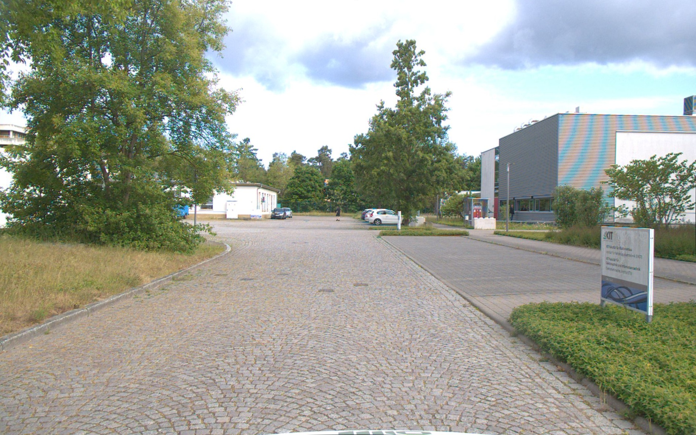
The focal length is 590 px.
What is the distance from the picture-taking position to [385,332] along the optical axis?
7.66 meters

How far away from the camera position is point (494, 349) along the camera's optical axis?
6.77m

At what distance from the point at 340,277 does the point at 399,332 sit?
237 inches

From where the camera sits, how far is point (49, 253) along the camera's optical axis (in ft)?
44.4

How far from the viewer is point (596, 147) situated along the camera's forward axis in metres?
46.1

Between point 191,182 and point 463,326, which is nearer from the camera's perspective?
point 463,326

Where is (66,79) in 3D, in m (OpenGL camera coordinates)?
(-6.80, 3.04, -13.89)

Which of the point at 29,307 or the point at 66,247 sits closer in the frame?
the point at 29,307

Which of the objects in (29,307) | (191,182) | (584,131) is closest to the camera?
(29,307)

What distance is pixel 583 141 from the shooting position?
46.0 m

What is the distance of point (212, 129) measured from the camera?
1542 cm

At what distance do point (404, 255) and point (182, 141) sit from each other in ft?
27.6

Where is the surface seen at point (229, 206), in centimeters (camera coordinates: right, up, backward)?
(-1522, 89, -7154)

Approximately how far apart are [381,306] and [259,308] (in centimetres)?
201

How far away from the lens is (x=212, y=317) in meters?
8.57

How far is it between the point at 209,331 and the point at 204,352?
1071 mm

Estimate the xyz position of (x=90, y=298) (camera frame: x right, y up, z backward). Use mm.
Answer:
(-4168, -1281, -9286)

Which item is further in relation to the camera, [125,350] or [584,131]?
[584,131]

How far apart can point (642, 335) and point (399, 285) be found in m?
6.15

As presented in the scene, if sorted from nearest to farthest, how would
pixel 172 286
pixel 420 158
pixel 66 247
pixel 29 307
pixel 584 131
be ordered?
pixel 29 307 → pixel 172 286 → pixel 66 247 → pixel 420 158 → pixel 584 131

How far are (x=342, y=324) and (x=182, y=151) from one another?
11136mm

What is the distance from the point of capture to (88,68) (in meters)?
14.7

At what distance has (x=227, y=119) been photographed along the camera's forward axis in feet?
54.6
